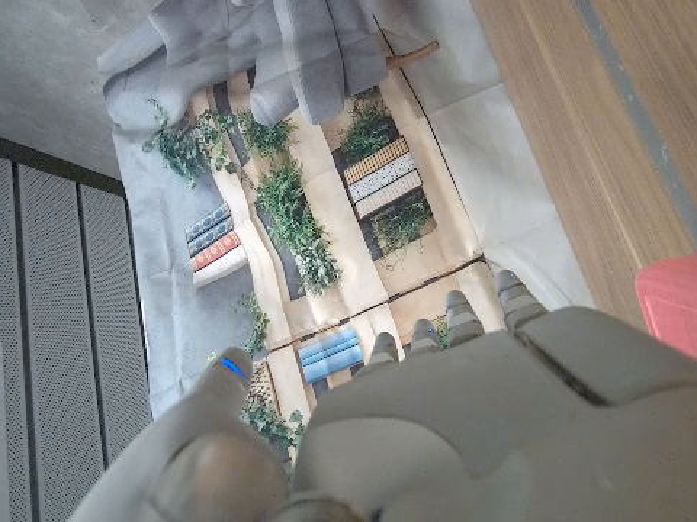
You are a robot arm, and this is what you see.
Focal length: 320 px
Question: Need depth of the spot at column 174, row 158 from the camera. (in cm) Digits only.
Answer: 78.8

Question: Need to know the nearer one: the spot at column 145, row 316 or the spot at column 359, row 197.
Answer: spot at column 359, row 197

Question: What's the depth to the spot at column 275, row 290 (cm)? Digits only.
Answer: 68.9

